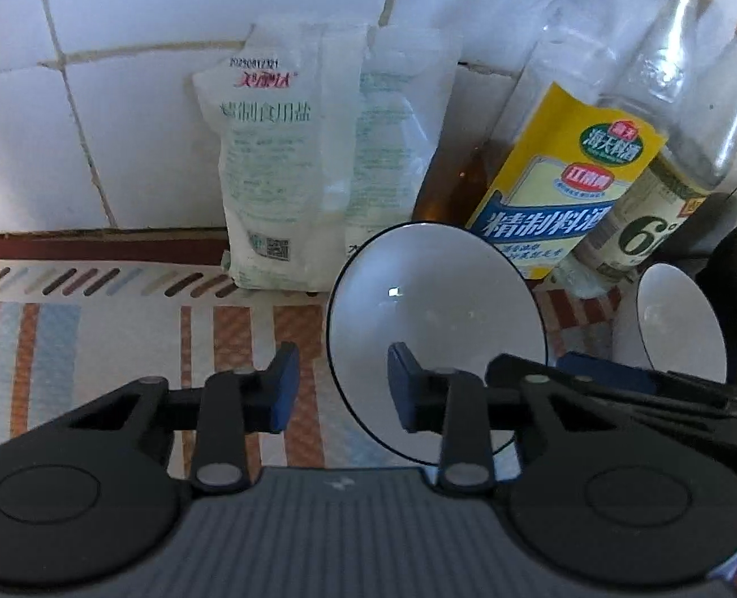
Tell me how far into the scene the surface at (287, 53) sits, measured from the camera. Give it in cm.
15.5
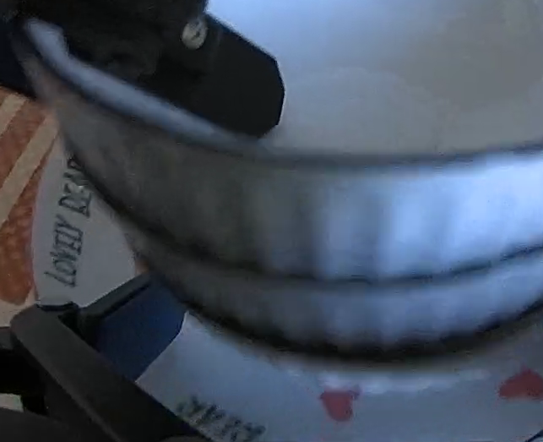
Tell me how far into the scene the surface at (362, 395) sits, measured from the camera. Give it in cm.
14.5
